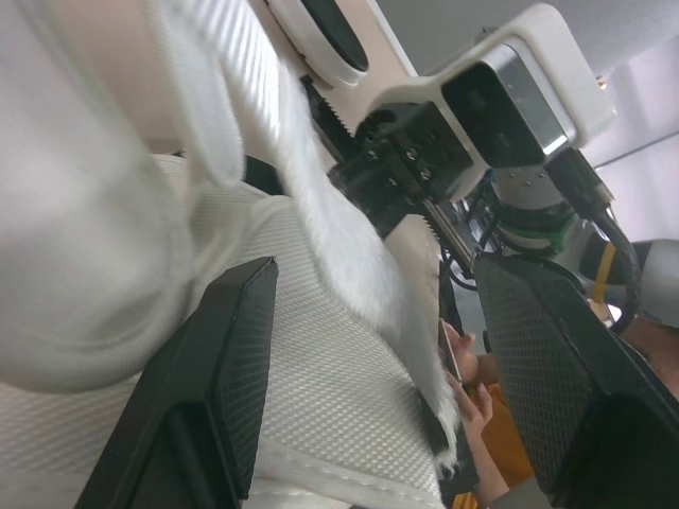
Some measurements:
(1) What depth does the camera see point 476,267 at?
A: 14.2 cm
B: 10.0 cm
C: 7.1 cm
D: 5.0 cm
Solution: B
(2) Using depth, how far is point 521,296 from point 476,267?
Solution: 2.5 cm
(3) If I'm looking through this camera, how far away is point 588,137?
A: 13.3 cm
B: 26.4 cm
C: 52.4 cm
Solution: A
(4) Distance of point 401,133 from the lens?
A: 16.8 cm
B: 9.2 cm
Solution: A
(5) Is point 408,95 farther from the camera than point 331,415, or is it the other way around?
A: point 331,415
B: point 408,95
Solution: B
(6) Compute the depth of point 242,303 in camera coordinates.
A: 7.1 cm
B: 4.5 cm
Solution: A
